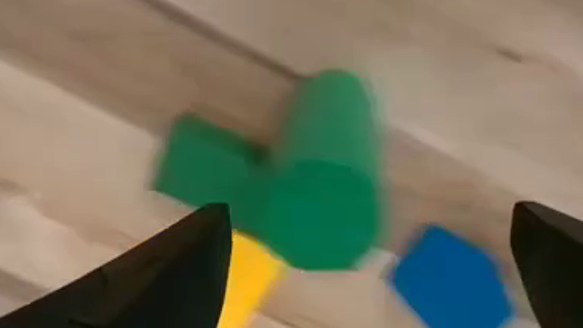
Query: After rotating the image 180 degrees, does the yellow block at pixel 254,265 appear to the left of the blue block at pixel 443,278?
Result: no
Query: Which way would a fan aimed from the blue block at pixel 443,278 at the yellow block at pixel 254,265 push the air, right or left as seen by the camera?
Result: left
